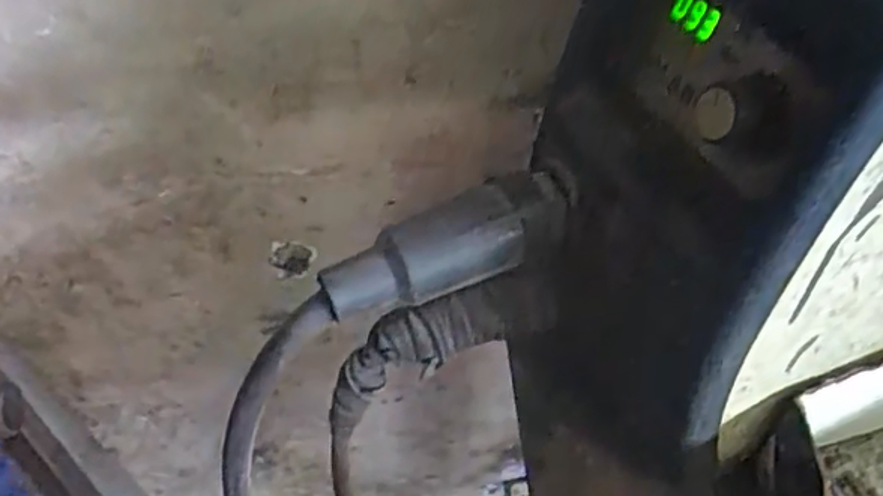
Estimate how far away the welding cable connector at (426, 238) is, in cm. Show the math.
Edges: (327, 293), (564, 199)
Real size: about 10.5 cm
Size in the image = sqrt((564 - 327)^2 + (293 - 199)^2) = 255 px
Focal length: about 870 px
Distance = focal length * real size / size in the image = 870 * 10.5 / 255 = 35.8 cm
